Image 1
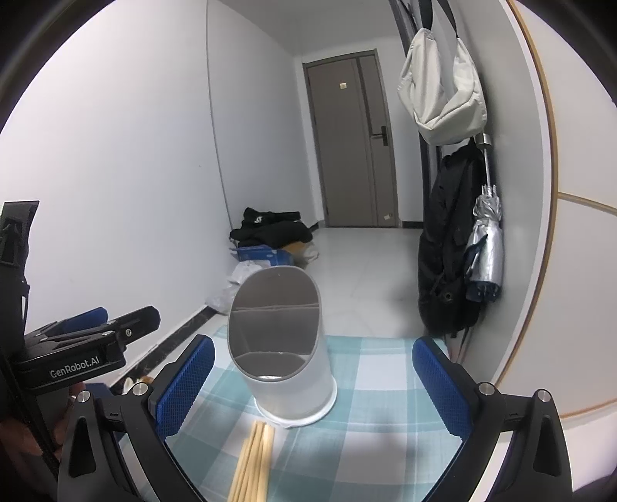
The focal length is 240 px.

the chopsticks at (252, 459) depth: 20.8 cm.
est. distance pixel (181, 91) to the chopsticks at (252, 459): 153.9 cm.
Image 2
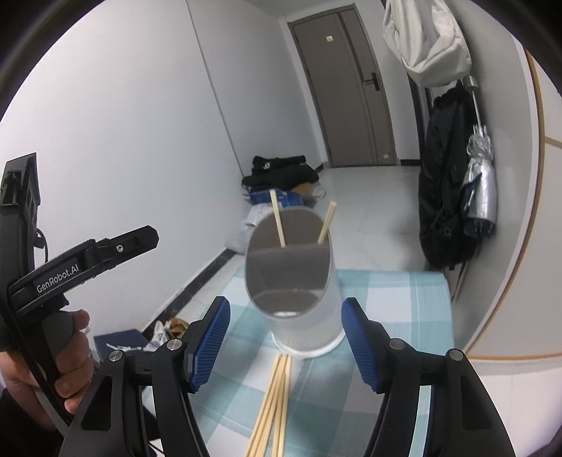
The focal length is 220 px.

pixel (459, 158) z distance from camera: 31.5 cm.
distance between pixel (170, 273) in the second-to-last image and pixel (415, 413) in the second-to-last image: 118.2 cm.
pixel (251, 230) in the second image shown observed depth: 139.8 cm.
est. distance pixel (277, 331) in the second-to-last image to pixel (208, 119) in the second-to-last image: 143.4 cm.
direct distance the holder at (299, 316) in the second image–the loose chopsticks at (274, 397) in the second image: 12.7 cm.
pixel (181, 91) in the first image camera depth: 89.2 cm.
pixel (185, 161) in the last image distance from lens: 105.3 cm.
